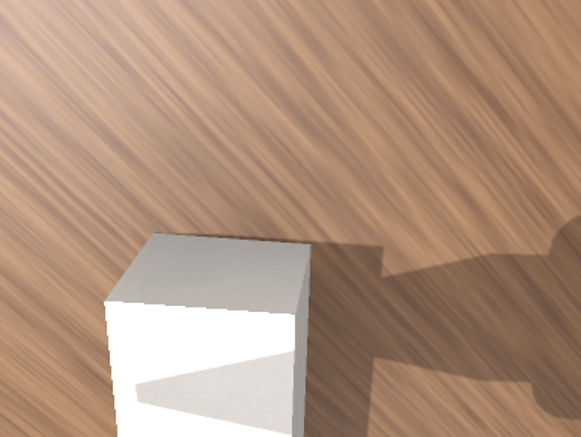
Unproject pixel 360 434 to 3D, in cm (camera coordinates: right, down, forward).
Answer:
(1.6, 5.1, 17.2)

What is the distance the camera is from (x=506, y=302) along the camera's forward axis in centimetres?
15.5

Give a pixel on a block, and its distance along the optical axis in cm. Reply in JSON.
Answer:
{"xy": [211, 394], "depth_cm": 13.6}

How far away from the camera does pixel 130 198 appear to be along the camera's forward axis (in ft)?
0.513

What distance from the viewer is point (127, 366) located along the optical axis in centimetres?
13.6

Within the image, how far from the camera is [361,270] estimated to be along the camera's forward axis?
156 millimetres

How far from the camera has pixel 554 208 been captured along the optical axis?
0.147 metres

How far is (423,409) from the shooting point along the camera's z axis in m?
0.168

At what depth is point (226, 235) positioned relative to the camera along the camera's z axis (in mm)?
157

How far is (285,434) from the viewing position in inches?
5.42
